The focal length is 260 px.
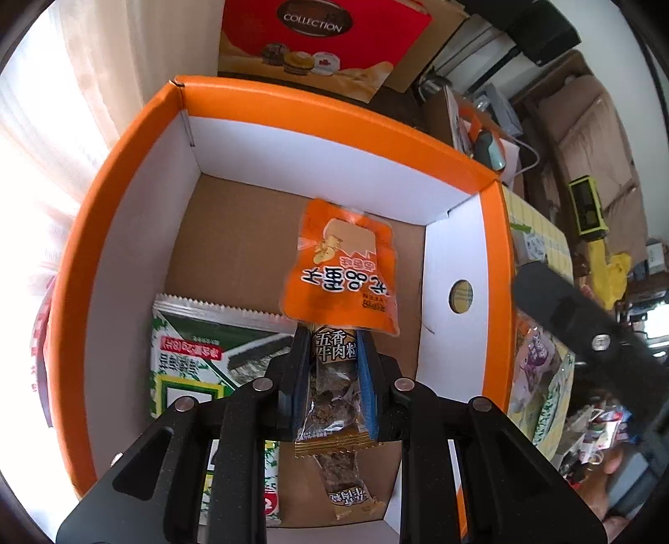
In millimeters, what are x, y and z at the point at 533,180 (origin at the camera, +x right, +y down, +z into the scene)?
(583, -260, 546)

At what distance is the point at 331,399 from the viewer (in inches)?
4.03

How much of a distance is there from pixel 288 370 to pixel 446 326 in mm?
94

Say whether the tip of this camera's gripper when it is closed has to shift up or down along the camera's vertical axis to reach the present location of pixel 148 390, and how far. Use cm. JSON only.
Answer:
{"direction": "down", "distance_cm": 2.7}

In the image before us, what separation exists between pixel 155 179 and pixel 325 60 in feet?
1.31

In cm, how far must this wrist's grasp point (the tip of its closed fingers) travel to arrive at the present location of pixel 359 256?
4.6

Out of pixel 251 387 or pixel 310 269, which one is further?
pixel 310 269

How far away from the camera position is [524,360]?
0.17 metres

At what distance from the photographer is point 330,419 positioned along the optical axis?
0.330 ft

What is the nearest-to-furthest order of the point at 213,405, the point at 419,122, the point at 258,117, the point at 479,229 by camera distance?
1. the point at 213,405
2. the point at 258,117
3. the point at 479,229
4. the point at 419,122

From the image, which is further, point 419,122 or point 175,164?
point 419,122

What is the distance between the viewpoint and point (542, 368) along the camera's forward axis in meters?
0.19

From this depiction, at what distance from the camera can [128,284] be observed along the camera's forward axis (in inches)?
3.51

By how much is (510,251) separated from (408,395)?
3.34 inches

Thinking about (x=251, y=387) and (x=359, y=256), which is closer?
(x=251, y=387)

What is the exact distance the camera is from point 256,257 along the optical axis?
141 mm

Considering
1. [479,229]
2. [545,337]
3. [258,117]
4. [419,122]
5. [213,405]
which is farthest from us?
[419,122]

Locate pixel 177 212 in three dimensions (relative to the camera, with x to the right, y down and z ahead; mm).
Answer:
(-87, -33, 125)

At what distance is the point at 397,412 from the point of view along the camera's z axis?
7.2cm

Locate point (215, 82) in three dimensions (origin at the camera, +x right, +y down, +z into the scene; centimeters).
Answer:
(-4.9, -7.8, 7.8)

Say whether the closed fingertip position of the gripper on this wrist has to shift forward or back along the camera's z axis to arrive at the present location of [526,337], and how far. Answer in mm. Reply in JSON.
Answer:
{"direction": "forward", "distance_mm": 47}

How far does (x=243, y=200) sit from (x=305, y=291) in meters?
0.07

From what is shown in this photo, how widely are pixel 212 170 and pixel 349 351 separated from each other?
12.5 cm

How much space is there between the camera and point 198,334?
0.11 meters

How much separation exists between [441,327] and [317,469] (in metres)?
0.11

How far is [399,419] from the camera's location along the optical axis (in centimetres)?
7.0

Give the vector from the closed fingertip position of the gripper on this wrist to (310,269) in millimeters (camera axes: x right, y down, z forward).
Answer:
(-11, -35, 1)
